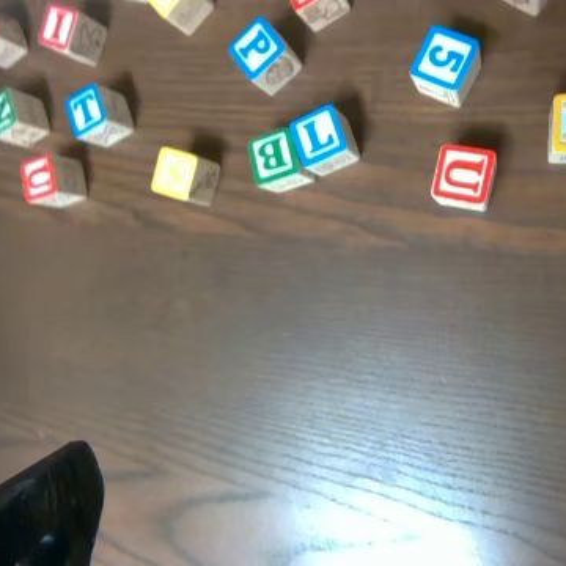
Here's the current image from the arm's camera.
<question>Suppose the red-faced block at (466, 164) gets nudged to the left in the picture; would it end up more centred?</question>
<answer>Yes</answer>
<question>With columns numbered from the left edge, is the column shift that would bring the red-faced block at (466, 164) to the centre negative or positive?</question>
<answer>Negative</answer>
